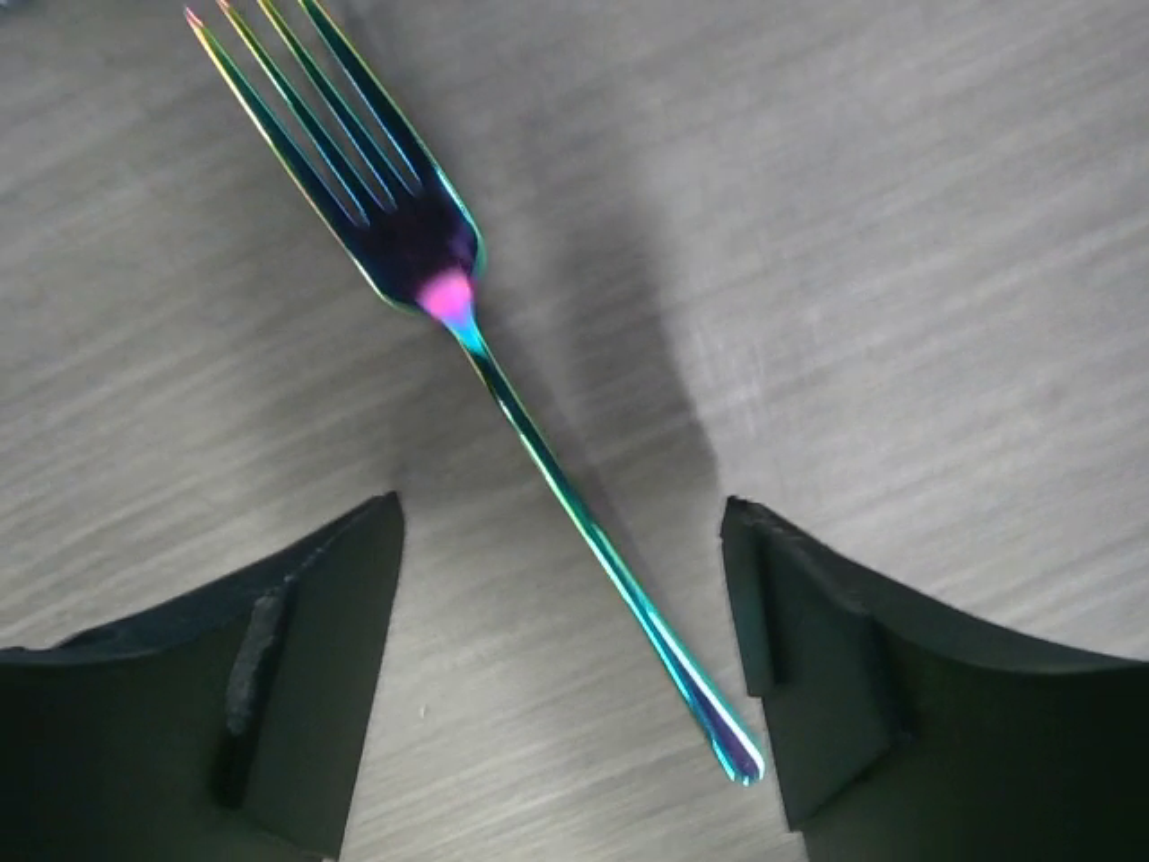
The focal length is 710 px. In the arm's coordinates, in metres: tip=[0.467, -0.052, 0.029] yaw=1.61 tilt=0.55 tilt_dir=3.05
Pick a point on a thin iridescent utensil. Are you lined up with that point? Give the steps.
Thin iridescent utensil: at (392, 207)
Going straight down, the gripper lands at: (560, 492)
Gap right in the picture ≈ -0.032 m
Gap up in the picture ≈ 0.062 m
Picture right, in the arm's axes = (cos(yaw), sin(yaw)) = (cos(1.61), sin(1.61)) = (-0.039, 0.999)
Picture up, in the arm's axes = (-sin(yaw), cos(yaw)) = (-0.999, -0.039)
Move = gap right × picture right + gap up × picture up = -0.032 × (-0.039, 0.999) + 0.062 × (-0.999, -0.039) = (-0.061, -0.034) m
Goal = tip + move = (0.467, -0.052) + (-0.061, -0.034) = (0.406, -0.086) m
Distance to move = √((-0.061)² + (-0.034)²) = 0.070 m
Lined up (within 0.02 m)? 0.070 ≥ 0.02, so no
